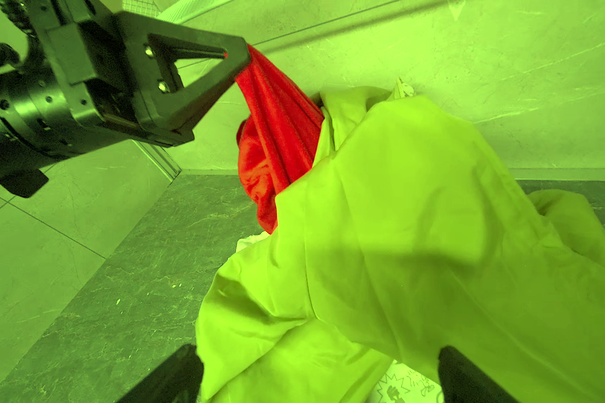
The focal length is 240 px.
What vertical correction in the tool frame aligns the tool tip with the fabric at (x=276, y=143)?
Up 4.3 centimetres.
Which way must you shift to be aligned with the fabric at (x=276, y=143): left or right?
Left.
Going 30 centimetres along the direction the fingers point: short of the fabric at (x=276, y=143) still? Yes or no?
No.
